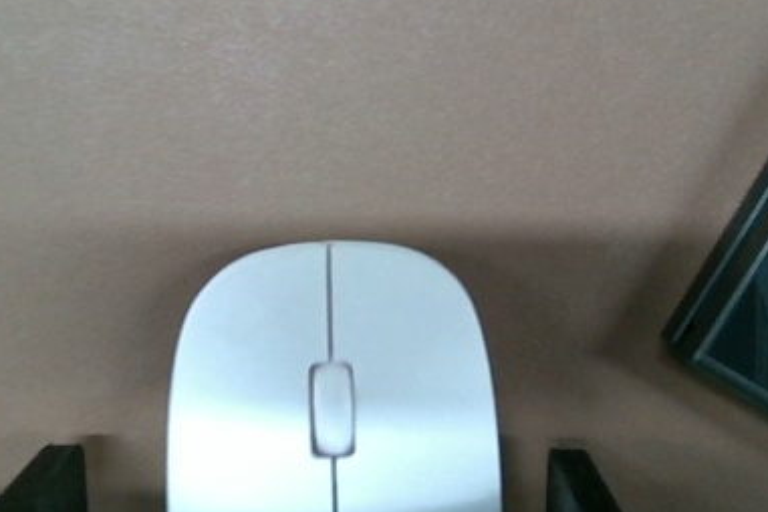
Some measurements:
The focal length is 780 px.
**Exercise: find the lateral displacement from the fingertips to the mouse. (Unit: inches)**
My estimate is 0.2 in to the right.

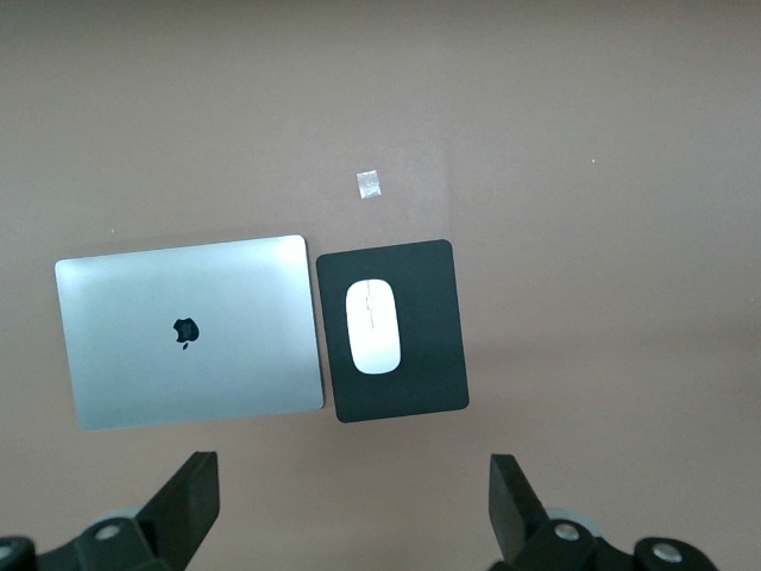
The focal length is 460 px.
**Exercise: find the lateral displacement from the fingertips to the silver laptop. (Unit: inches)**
My estimate is 8.8 in to the left.

